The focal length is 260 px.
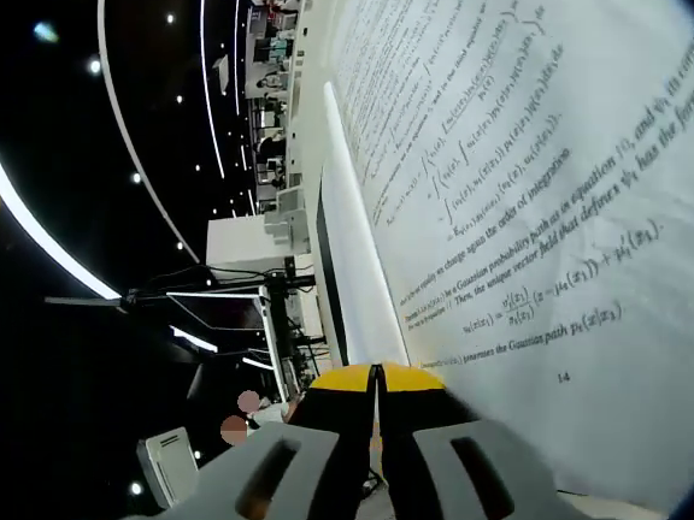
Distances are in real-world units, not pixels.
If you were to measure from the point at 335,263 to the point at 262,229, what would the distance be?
14.622 feet

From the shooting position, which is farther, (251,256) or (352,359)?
(251,256)

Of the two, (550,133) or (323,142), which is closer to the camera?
(550,133)

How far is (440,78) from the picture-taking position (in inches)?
2.19

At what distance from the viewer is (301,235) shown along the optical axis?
4.041 metres

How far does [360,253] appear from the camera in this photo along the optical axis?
0.519 feet

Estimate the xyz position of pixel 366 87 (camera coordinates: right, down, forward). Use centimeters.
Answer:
(0.8, -9.0, 11.1)

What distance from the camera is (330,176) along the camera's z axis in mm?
263

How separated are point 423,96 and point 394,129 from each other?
24 mm

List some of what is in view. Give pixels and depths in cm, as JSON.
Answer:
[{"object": "printed page", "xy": [541, 177], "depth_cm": 3.4}]

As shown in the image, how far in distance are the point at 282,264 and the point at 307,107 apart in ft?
13.327

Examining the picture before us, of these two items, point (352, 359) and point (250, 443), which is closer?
point (250, 443)

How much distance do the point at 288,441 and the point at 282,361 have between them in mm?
503

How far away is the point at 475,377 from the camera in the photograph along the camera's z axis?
0.198 ft

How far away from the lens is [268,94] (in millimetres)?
4674

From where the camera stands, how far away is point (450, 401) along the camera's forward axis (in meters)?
0.074

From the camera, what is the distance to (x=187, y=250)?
3.796 metres

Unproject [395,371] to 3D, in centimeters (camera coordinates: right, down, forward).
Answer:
(1.9, 4.6, 9.7)
